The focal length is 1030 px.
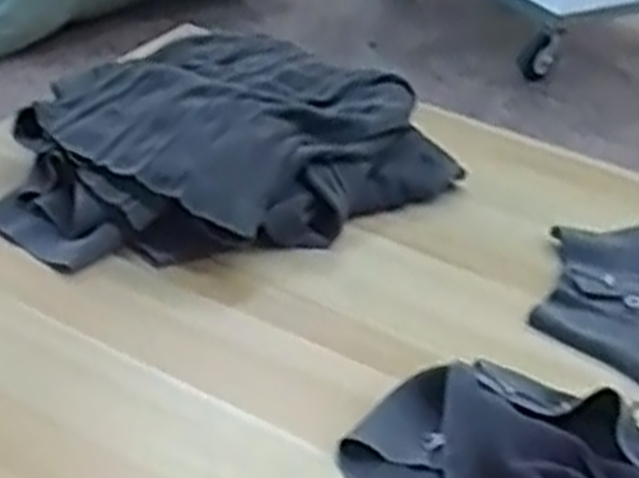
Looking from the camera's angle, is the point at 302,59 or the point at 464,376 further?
the point at 302,59

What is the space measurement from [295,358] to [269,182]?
14.5cm

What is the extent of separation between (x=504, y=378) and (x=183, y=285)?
227 mm

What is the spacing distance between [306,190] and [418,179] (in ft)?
0.371

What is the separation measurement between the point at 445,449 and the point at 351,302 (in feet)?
0.543

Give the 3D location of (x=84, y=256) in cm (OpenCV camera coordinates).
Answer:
(-16.3, 1.2, 70.3)

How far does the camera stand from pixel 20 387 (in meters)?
0.589

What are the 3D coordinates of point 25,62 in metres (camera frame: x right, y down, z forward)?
(-0.746, -0.450, 2.593)

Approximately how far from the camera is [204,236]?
0.714m

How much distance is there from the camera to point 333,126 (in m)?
0.788

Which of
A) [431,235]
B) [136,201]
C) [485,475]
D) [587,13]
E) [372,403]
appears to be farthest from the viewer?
[587,13]

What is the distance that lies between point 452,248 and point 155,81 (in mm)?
263

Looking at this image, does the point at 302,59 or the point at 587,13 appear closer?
the point at 302,59

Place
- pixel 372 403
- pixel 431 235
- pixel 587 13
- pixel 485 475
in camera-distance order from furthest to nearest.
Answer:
1. pixel 587 13
2. pixel 431 235
3. pixel 372 403
4. pixel 485 475

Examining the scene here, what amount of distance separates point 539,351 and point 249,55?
350 millimetres

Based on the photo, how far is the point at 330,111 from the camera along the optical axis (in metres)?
0.820

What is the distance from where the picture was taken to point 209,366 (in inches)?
25.05

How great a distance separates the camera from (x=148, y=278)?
699mm

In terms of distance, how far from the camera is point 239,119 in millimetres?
755

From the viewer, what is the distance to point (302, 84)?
85.8 cm

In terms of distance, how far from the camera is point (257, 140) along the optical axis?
0.742 m

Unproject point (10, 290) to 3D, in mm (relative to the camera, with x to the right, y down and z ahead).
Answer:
(-205, 34, 668)

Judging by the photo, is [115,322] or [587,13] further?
[587,13]
